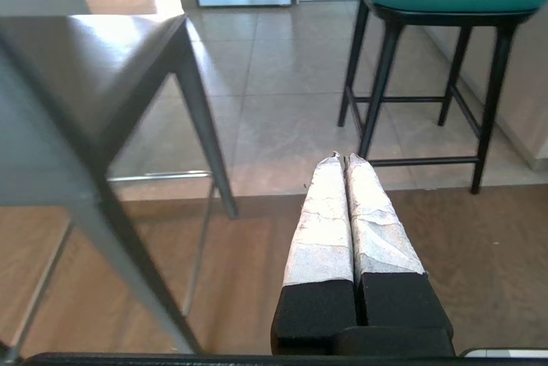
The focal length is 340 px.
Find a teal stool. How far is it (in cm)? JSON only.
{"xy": [467, 11], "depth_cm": 67.1}
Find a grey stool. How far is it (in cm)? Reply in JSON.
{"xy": [78, 69], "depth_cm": 43.7}
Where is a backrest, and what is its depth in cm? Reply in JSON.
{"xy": [39, 151], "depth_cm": 28.1}
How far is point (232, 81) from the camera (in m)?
1.566
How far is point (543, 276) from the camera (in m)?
0.875
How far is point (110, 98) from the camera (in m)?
0.389
